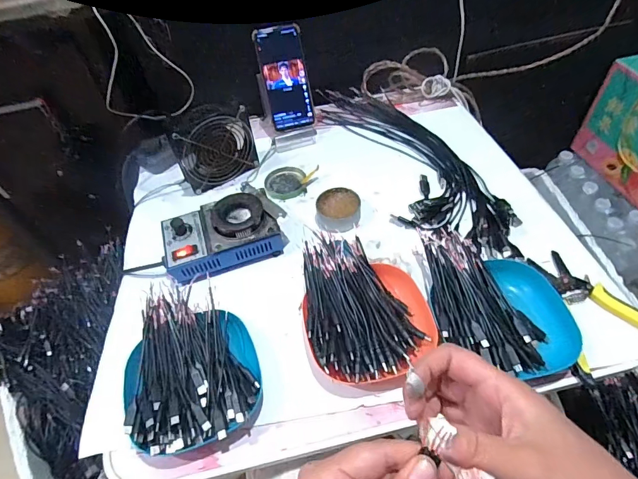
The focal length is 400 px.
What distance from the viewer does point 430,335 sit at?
0.425 m

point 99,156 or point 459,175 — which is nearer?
point 459,175

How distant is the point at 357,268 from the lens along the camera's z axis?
1.562ft

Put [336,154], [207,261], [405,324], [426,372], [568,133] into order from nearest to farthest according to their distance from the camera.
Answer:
1. [426,372]
2. [405,324]
3. [207,261]
4. [336,154]
5. [568,133]

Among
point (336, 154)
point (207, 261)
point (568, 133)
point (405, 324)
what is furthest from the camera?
point (568, 133)

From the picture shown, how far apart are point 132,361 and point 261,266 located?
0.623 feet

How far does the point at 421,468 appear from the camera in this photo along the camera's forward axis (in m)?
0.229

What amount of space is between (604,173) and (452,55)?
519 mm

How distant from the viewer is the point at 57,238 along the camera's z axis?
82.5 cm

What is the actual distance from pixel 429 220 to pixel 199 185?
0.354 m

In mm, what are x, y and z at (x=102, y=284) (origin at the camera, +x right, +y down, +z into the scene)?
(-434, 90, 796)

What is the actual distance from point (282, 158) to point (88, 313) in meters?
0.487

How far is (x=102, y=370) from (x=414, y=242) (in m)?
0.412

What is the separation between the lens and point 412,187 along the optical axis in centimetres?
60.0

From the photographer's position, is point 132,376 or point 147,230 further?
point 147,230

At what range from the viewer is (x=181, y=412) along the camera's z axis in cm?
37.6

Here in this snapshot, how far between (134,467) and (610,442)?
62.4cm

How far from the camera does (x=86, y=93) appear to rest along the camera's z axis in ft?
2.140

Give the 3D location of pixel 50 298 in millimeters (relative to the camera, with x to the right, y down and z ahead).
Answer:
(-516, 113, 763)

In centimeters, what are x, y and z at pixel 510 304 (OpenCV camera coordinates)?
(21.9, 7.4, 45.5)

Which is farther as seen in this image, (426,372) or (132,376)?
(132,376)

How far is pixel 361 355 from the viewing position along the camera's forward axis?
40.5 cm

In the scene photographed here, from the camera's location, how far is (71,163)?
70.5cm
